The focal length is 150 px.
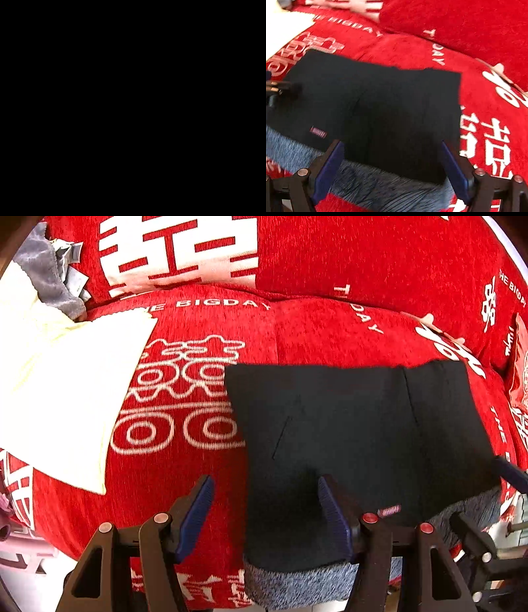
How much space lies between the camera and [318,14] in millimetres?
419

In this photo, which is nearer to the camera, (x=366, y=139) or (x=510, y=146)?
(x=366, y=139)

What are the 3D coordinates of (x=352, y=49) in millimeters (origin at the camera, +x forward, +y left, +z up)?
(365, 117, 151)

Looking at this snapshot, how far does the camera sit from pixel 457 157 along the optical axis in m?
0.091

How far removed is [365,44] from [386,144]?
13.22 inches

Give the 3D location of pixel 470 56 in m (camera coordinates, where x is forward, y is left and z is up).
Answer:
(0.432, -0.247, 0.162)

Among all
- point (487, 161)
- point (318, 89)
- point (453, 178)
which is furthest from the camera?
point (487, 161)

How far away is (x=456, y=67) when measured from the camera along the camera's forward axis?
0.393 meters

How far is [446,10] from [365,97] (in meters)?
0.364

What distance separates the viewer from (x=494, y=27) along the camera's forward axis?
12.79 inches

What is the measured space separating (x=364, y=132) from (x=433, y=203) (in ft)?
0.361

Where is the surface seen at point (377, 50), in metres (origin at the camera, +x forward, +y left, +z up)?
(0.387, 0.054, 0.155)

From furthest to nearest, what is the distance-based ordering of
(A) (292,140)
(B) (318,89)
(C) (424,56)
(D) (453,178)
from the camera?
(C) (424,56) > (B) (318,89) > (A) (292,140) > (D) (453,178)

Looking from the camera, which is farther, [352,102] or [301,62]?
[301,62]

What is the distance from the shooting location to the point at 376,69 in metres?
0.218

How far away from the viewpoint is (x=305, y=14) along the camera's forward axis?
0.374 meters

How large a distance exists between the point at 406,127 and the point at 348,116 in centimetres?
7.0

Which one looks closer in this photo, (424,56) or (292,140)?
(292,140)

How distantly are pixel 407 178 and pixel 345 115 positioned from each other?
4.01 inches

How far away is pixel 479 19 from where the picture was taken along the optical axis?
0.329m

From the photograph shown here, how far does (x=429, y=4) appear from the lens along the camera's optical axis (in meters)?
0.360

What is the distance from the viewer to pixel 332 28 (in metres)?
0.381
